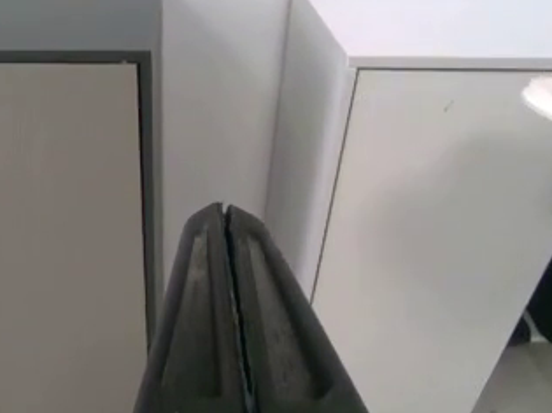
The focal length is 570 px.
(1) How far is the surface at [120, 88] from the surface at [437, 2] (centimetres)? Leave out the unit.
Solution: 36.9
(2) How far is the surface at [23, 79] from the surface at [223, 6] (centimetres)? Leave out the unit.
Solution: 33.8
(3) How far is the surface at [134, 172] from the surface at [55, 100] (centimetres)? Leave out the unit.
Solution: 9.7
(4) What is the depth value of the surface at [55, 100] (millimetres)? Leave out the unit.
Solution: 499
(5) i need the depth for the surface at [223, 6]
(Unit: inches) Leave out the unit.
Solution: 29.7
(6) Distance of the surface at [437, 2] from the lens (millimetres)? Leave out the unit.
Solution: 682
